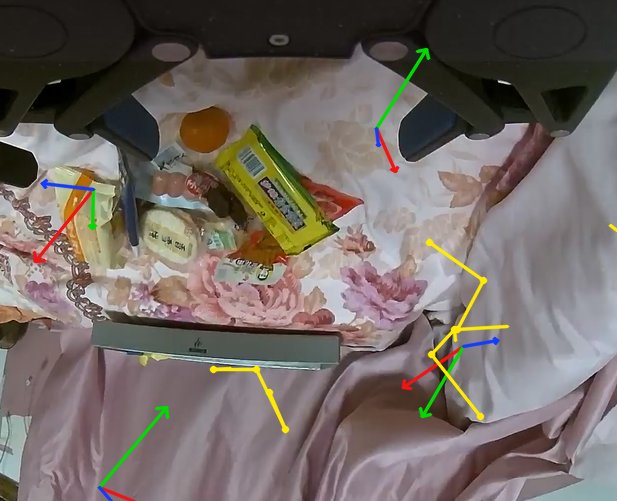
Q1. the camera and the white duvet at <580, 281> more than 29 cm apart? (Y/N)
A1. N

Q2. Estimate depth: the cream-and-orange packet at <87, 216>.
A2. 30.6 cm

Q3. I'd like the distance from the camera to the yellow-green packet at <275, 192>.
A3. 29.7 cm

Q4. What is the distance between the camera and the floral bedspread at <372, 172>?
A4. 30.4 cm

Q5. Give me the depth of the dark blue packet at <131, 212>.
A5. 31.8 cm

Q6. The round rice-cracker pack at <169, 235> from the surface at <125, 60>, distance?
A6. 32.3 cm

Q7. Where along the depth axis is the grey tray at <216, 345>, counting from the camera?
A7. 45.5 cm

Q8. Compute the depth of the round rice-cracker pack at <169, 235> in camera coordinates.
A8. 36.2 cm

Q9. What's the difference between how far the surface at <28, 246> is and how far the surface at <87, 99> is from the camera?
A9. 36.7 cm

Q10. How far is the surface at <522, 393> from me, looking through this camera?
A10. 29.5 cm

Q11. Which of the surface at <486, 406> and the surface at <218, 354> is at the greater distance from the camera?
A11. the surface at <218, 354>

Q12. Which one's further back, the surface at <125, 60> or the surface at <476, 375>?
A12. the surface at <476, 375>

